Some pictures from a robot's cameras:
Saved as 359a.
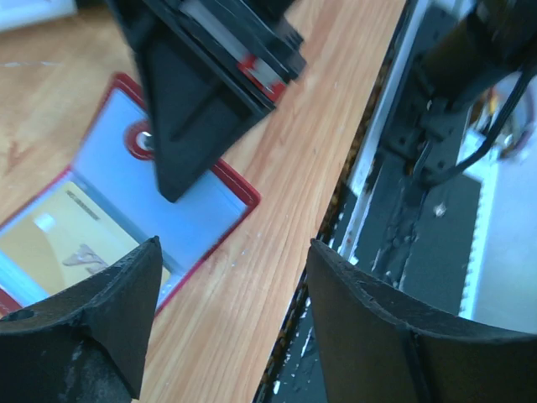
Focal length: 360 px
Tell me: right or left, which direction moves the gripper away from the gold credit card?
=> right
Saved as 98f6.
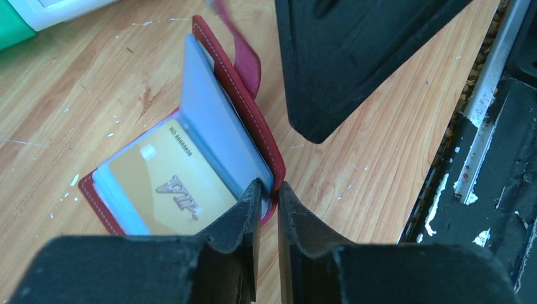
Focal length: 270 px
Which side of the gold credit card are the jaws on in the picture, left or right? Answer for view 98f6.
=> right
